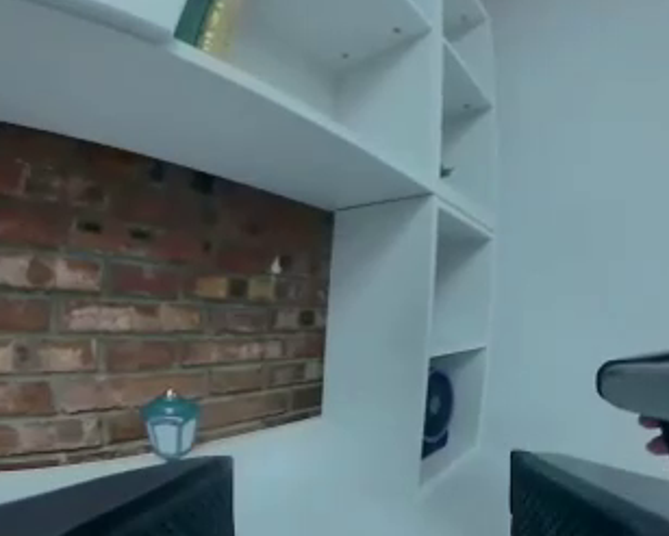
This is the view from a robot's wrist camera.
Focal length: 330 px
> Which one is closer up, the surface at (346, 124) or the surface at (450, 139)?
the surface at (346, 124)
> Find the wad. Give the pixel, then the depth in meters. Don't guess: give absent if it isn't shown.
absent
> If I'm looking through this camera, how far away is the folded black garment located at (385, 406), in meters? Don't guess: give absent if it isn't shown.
absent
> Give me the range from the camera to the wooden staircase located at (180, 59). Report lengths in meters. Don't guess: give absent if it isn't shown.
absent
